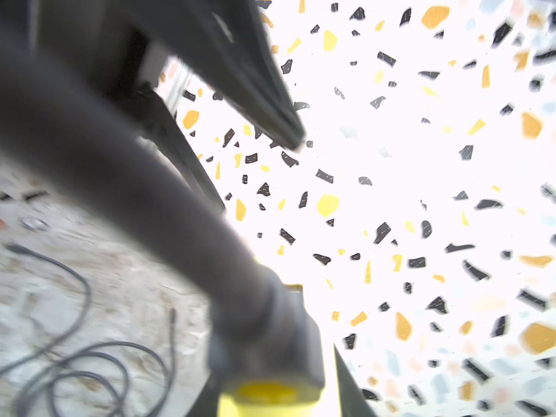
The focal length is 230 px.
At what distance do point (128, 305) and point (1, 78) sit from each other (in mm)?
485

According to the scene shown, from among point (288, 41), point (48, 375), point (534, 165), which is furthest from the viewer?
point (288, 41)

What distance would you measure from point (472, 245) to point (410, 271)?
14.2 centimetres

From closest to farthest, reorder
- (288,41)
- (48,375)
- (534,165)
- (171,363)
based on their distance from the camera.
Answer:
(48,375) < (171,363) < (534,165) < (288,41)

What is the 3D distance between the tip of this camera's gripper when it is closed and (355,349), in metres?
0.60

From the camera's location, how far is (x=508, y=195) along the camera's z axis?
0.51 metres

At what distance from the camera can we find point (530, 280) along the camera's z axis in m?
0.49

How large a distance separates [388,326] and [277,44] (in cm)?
76.3

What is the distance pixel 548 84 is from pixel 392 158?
1.121ft

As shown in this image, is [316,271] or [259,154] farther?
[259,154]

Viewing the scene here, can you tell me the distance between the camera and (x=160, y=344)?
0.39 metres

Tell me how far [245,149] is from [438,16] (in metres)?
0.58

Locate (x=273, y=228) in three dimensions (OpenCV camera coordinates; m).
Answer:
(-0.012, 0.052, 0.662)

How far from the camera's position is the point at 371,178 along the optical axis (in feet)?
1.95

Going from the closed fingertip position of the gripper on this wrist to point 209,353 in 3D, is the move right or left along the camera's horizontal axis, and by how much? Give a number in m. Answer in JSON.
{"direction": "left", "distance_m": 0.021}

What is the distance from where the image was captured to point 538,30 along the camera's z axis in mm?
512

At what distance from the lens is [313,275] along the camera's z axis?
2.050 ft

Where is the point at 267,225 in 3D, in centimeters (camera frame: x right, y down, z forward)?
(-2.9, 4.3, 66.7)

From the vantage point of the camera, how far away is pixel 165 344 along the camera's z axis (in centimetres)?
39.6

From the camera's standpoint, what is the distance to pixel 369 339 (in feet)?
1.89

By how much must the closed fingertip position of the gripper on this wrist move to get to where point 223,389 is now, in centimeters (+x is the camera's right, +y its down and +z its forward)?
(-1.6, -0.5, -3.2)

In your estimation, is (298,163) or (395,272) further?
(298,163)

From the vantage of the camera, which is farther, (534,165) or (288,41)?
(288,41)

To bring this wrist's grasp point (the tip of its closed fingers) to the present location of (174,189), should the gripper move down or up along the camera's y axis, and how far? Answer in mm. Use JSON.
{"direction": "up", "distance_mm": 54}

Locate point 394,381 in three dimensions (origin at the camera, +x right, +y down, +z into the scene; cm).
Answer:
(27.7, 38.4, 55.6)

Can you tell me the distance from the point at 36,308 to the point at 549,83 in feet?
3.36

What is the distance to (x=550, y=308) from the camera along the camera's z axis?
476 millimetres
